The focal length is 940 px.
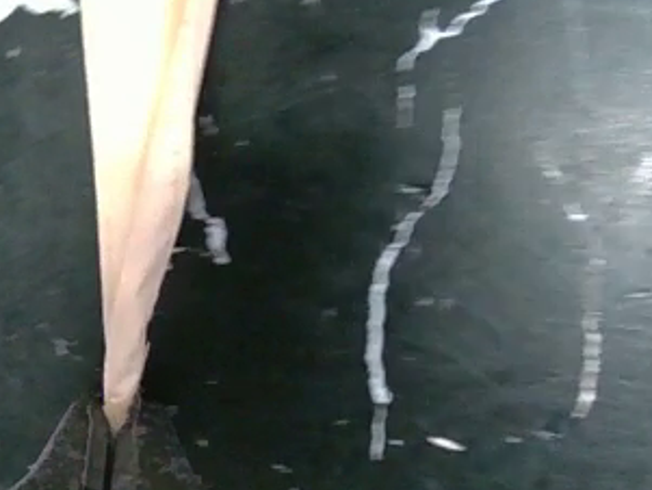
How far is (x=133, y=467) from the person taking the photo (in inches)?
4.18

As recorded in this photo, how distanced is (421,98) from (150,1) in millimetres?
37

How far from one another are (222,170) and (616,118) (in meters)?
0.050

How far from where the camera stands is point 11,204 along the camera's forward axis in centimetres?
13.5

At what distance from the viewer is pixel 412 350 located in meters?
0.138

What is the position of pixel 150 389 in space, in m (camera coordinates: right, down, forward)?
(-0.028, 0.023, 0.145)

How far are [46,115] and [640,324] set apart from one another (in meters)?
0.085

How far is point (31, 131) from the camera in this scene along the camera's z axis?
0.426 ft

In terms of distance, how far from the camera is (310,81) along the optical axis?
124 millimetres

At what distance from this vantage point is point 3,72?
0.417 ft

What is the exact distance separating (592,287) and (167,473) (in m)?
0.062

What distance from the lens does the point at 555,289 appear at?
132mm

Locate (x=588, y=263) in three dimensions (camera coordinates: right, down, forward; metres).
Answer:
(0.033, 0.003, 0.130)

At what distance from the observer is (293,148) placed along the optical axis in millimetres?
128

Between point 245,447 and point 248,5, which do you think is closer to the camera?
point 248,5

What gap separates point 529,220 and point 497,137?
0.012 metres

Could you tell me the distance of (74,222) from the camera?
0.443 ft

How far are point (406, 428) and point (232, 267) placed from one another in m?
0.036

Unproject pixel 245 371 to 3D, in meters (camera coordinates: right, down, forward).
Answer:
(-0.012, 0.019, 0.142)
